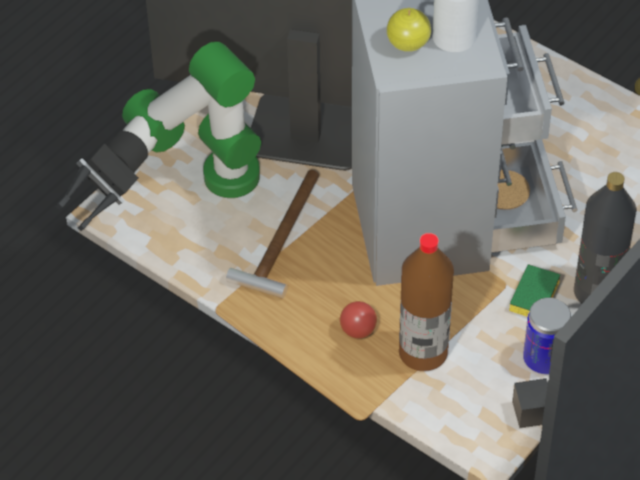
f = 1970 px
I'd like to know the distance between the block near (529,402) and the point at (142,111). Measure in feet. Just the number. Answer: 3.0
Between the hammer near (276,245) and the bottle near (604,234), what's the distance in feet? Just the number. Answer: 2.0
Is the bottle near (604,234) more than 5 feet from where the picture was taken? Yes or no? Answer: Yes
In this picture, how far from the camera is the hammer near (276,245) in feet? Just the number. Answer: 11.8
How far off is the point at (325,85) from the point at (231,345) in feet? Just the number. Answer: 3.3
